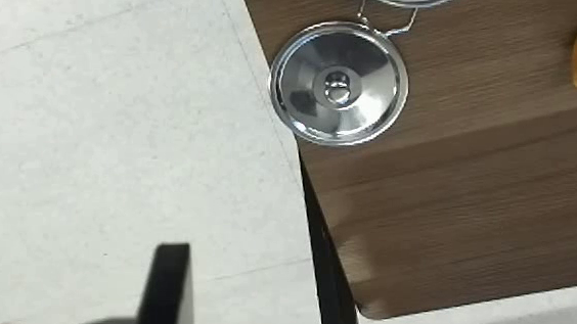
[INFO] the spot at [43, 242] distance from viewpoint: 164 cm
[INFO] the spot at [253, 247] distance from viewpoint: 160 cm
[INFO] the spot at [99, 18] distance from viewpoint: 134 cm
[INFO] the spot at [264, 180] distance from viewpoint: 150 cm
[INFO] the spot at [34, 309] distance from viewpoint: 176 cm
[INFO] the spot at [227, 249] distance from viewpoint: 161 cm
